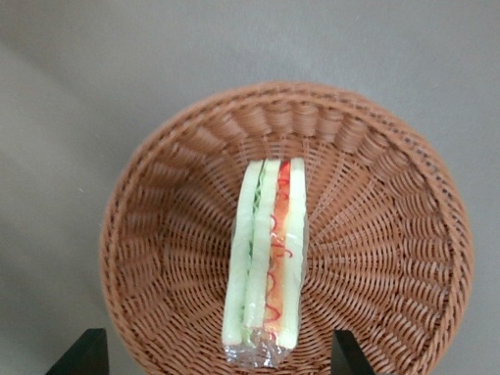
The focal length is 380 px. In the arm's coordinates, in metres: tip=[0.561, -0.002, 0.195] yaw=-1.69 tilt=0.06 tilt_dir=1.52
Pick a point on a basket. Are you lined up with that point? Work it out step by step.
Basket: at (170, 198)
Spot straight below the gripper: (239, 272)
Gap right in the picture: about -0.068 m
Gap up in the picture: about 0.037 m
Picture right, in the arm's axes = (cos(yaw), sin(yaw)) = (cos(-1.69), sin(-1.69)) = (-0.119, -0.993)
Picture up, in the arm's axes = (-sin(yaw), cos(yaw)) = (0.993, -0.119)
Move = gap right * picture right + gap up * picture up = -0.068 * (-0.119, -0.993) + 0.037 * (0.993, -0.119) = (0.045, 0.063) m
Goal = tip + move = (0.561, -0.002) + (0.045, 0.063) = (0.606, 0.061) m
Length of the move = sqrt(0.045^2 + 0.063^2) = 0.077 m
Lined up (within 0.02 m)? 0.077 >= 0.02, so no
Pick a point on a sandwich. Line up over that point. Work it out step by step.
Sandwich: at (267, 257)
Spot straight below the gripper: (239, 272)
Gap right in the picture: about 0.018 m
Gap up in the picture: about 0.008 m
Picture right, in the arm's axes = (cos(yaw), sin(yaw)) = (cos(-1.69), sin(-1.69)) = (-0.119, -0.993)
Picture up, in the arm's axes = (-sin(yaw), cos(yaw)) = (0.993, -0.119)
Move = gap right * picture right + gap up * picture up = 0.018 * (-0.119, -0.993) + 0.008 * (0.993, -0.119) = (0.006, -0.019) m
Goal = tip + move = (0.561, -0.002) + (0.006, -0.019) = (0.567, -0.021) m
Length of the move = sqrt(0.006^2 + (-0.019)^2) = 0.01992 m
Lined up already (within 0.02 m)? 0.01992 < 0.02, so yes
